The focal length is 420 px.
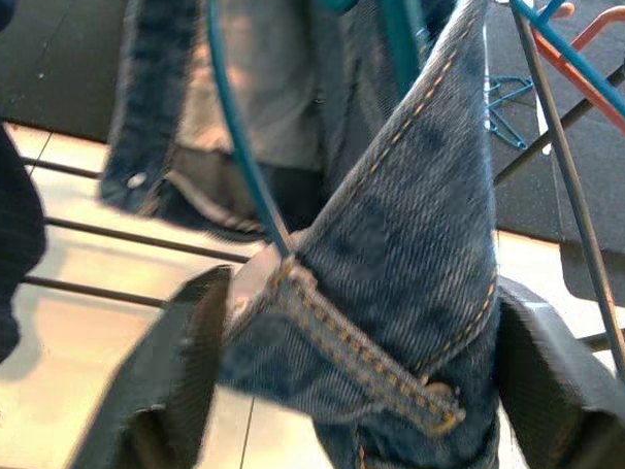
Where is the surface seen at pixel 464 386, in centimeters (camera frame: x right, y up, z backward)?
(3.0, -3.0, -8.2)

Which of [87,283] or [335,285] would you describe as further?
[87,283]

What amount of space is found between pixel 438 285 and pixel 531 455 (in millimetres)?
36

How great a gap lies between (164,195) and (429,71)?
8.14 inches

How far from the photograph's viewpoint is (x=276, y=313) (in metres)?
0.092

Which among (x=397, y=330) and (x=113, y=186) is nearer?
(x=397, y=330)

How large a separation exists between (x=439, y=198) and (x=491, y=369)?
0.123 feet

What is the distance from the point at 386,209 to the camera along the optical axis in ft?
0.248

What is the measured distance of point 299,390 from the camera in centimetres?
9.9

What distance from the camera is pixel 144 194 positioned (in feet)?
0.816

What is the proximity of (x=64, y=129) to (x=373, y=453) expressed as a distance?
3.024 feet

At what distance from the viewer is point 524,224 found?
35.88 inches

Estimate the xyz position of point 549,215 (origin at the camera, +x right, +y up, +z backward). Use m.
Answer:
(0.529, 0.042, -0.928)

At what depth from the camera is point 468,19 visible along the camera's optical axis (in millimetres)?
73

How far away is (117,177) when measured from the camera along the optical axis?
248 millimetres

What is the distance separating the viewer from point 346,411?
0.094 meters

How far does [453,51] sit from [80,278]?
82.3 centimetres

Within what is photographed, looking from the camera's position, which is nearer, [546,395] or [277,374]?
[546,395]

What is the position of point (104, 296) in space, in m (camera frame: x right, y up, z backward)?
(-0.367, -0.109, -0.745)

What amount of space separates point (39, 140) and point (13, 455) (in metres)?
0.554

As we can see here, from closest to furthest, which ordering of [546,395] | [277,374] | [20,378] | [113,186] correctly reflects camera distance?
1. [546,395]
2. [277,374]
3. [113,186]
4. [20,378]

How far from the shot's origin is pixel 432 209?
2.85 inches

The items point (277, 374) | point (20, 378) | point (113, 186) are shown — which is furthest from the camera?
point (20, 378)
